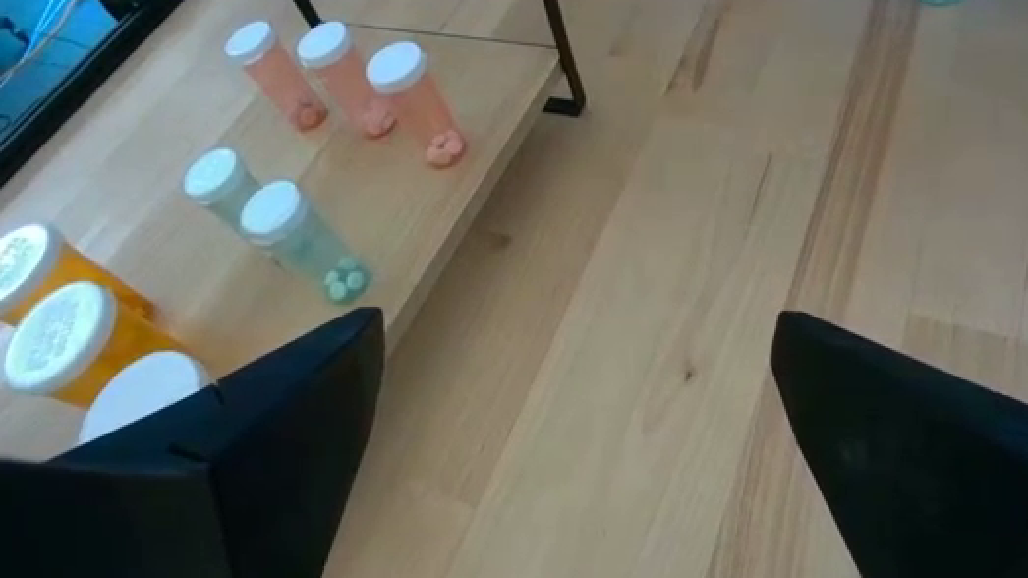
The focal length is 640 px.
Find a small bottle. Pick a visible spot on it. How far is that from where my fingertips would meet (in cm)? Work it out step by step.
Where the fingertips would meet: at (579, 346), depth: about 11.0 cm
Small bottle: at (399, 75), depth: about 27.6 cm
Forward = object depth - fingertip depth = 27.6 - 11.0 = 16.6 cm
Right of the fingertips: about -6.3 cm
Down from the fingertips: about -8.8 cm
Straight-line distance = sqrt(forward^2 + right^2 + down^2) = sqrt(16.6^2 + (-6.3)^2 + (-8.8)^2) = 19.8 cm
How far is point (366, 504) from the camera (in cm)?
28.3
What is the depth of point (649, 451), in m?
0.261
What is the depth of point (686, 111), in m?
0.359
